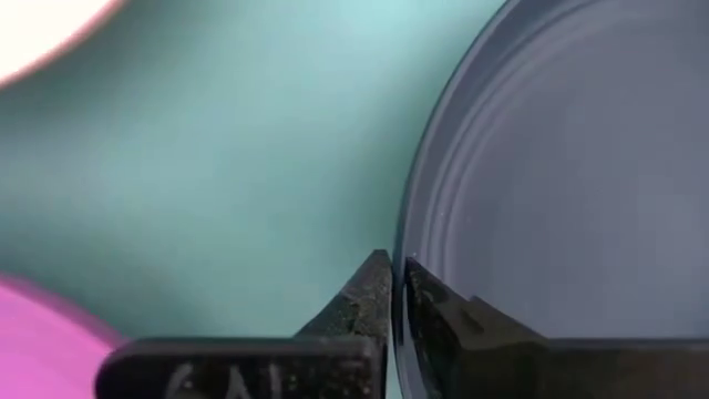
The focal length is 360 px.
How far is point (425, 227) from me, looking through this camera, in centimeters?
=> 11.5 cm
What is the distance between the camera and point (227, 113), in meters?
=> 0.109 m
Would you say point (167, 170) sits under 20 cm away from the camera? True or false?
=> true
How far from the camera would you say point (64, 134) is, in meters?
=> 0.104 m
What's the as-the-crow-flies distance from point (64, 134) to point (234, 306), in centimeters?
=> 7.3 cm
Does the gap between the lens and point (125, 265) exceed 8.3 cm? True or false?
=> true
